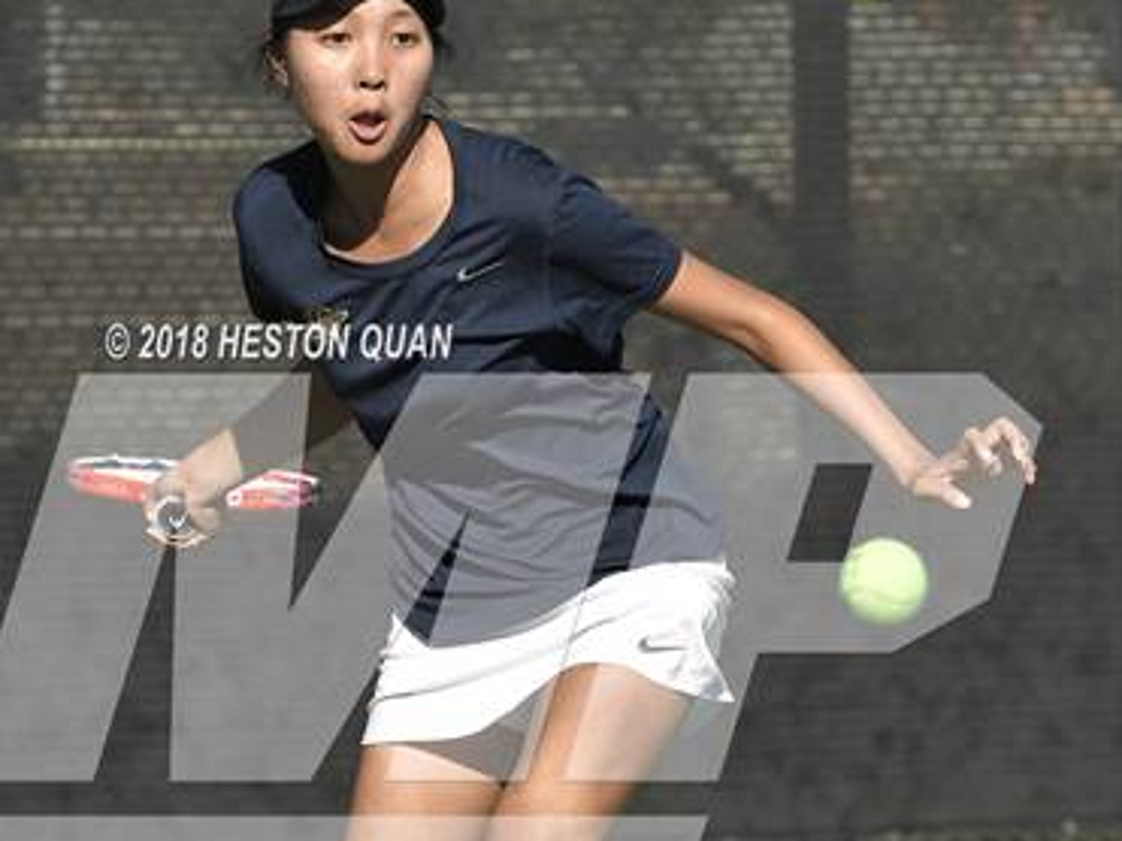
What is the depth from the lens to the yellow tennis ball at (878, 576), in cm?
1370.3
